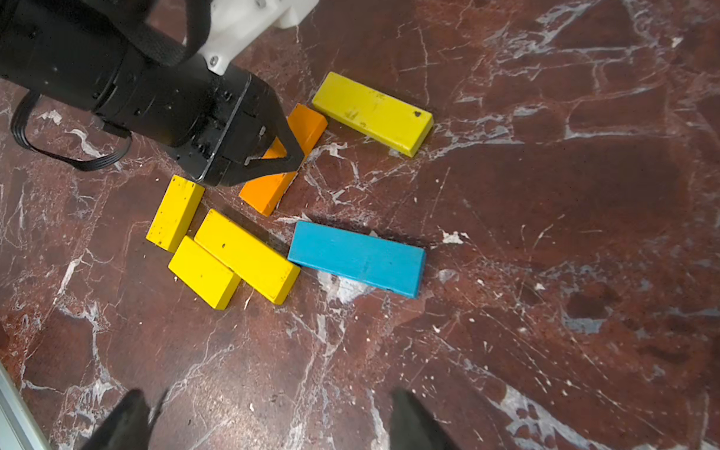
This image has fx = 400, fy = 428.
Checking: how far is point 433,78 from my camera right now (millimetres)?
Looks like 310 millimetres.
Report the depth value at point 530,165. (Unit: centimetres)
About 28.2 centimetres.
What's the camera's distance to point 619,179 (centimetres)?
Maybe 27.0 centimetres.
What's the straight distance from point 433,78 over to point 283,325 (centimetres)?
It's about 20.4 centimetres.
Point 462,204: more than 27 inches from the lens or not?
No
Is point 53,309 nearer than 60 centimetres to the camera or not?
Yes
